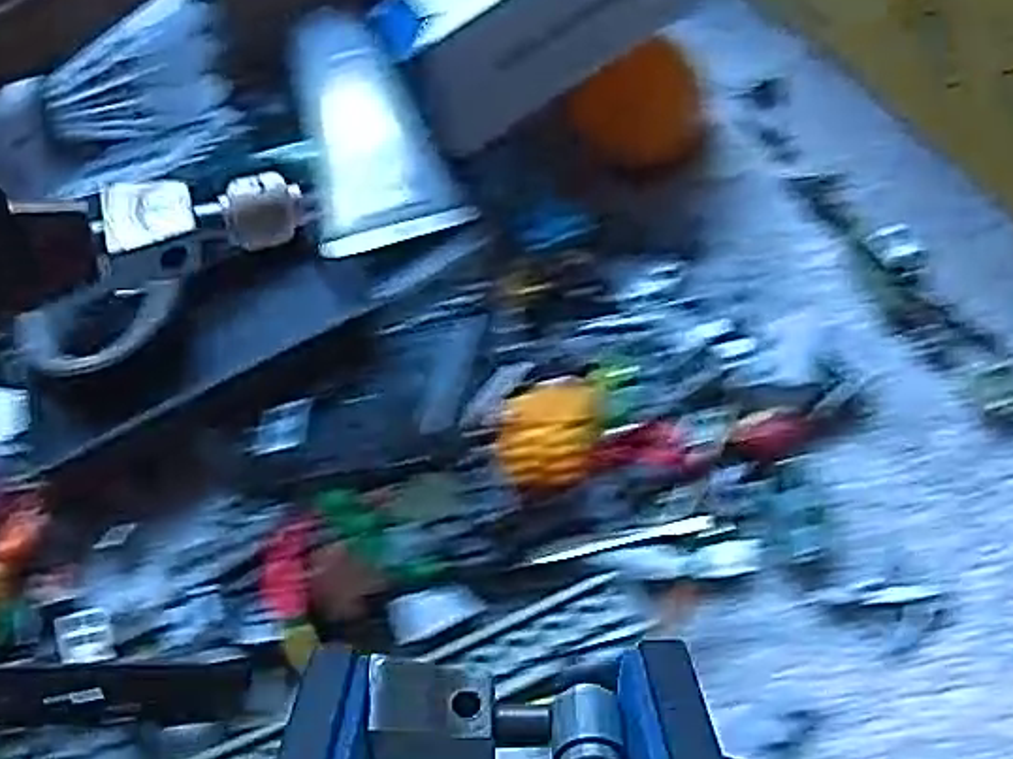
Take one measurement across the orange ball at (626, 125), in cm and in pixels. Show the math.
True span ~ 3.8 cm
Opposite edges: (584, 151), (700, 82)
Span in pixels = sqrt((700 - 584)**2 + (151 - 82)**2) = 135 px
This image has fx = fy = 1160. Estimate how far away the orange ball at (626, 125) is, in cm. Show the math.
Distance = focal length * true span / span in pixels = 1160 * 3.8 / 135 = 32.7 cm
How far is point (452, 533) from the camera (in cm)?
24.0
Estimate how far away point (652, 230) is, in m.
0.304
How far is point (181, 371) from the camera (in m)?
0.306
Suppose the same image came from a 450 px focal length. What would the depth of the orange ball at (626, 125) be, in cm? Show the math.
Distance = focal length * true span / span in pixels = 450 * 3.8 / 135 = 12.7 cm
